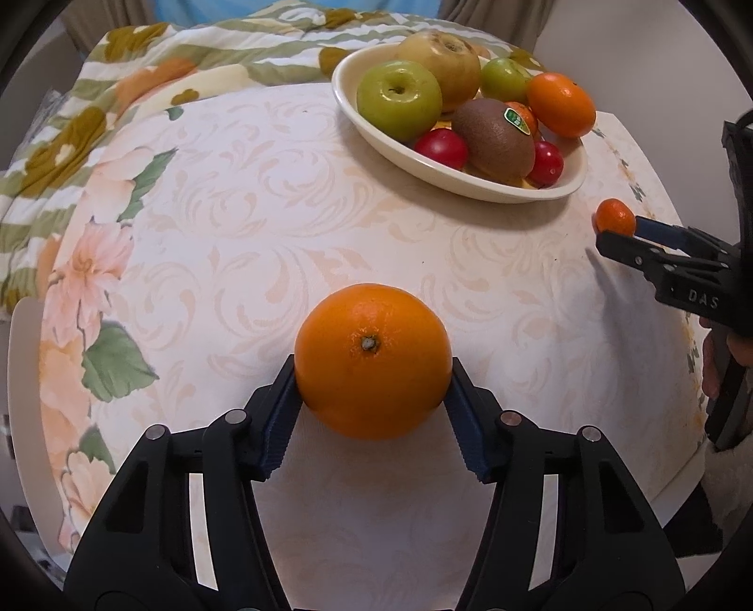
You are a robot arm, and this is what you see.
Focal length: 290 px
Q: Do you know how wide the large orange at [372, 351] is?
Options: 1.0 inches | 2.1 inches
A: 2.1 inches
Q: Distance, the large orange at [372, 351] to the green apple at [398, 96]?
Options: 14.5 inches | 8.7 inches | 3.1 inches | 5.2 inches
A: 5.2 inches
